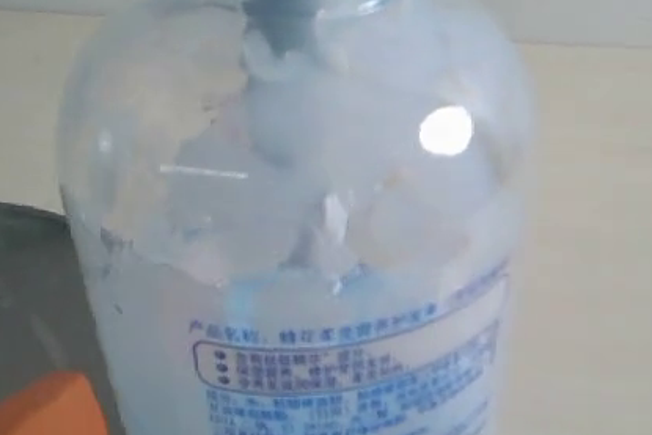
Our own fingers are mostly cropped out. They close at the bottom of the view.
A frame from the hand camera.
how much do i slide the jaws over and up or down so they're lined up on the bottle at pixel (x=296, y=135)
Options: left 1.6 cm and down 4.3 cm | left 1.6 cm and up 4.3 cm
left 1.6 cm and up 4.3 cm
Work out how far the bottle at pixel (x=296, y=135) is from the camera's viewpoint.
Options: 11.4 cm | 23.2 cm
11.4 cm
